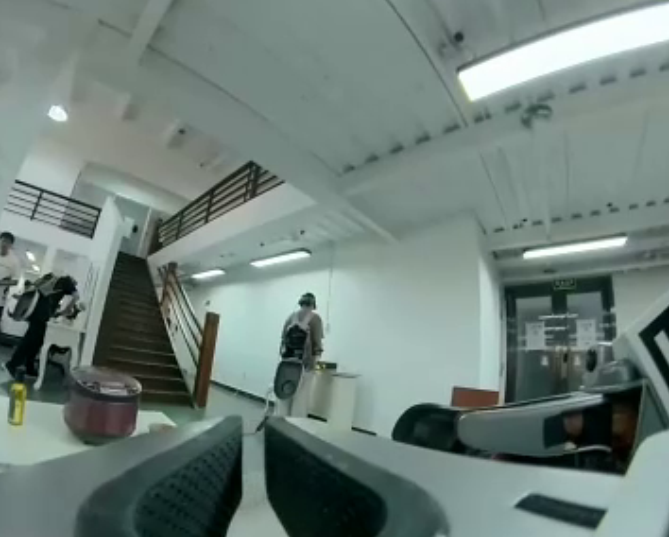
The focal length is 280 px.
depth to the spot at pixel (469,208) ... 3.24 m
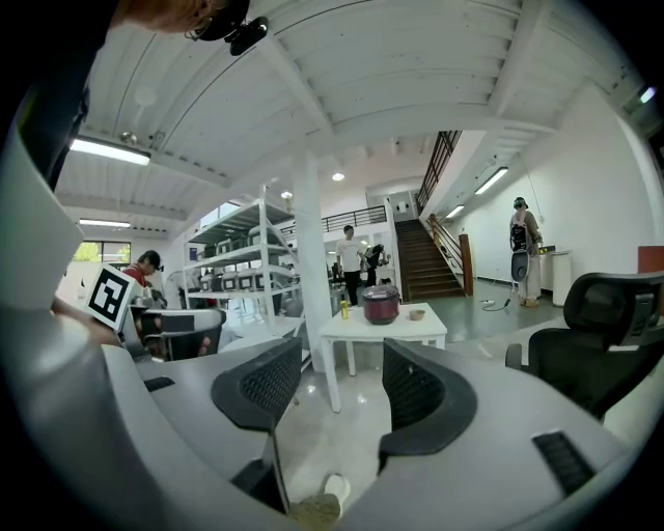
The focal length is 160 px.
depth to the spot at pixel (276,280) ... 1.40 m
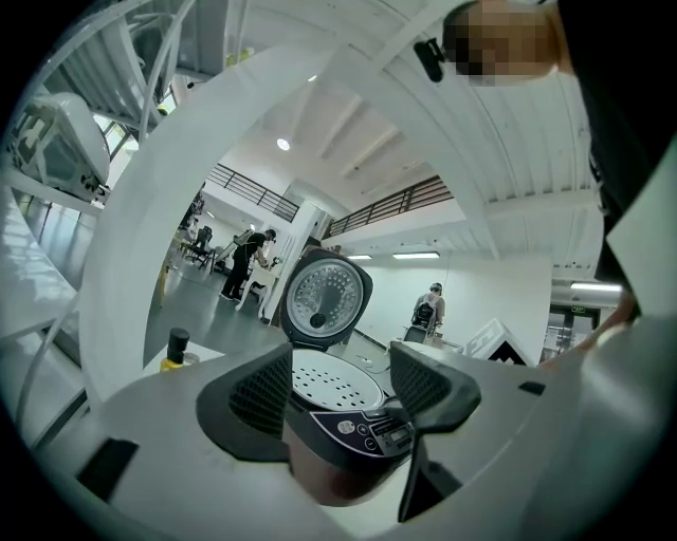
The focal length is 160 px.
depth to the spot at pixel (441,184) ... 2.62 m
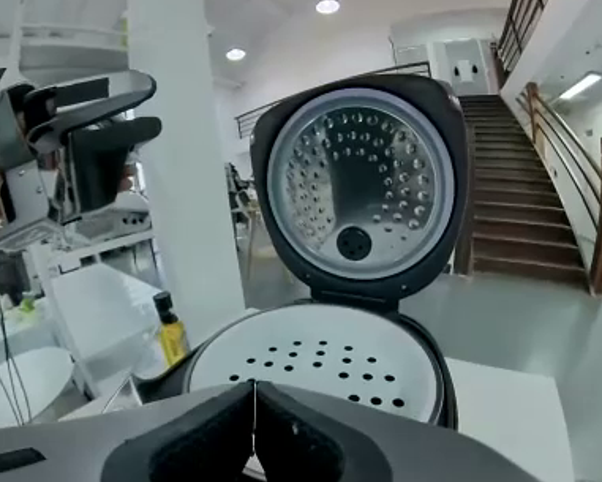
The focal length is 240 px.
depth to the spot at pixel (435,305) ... 1.65 m
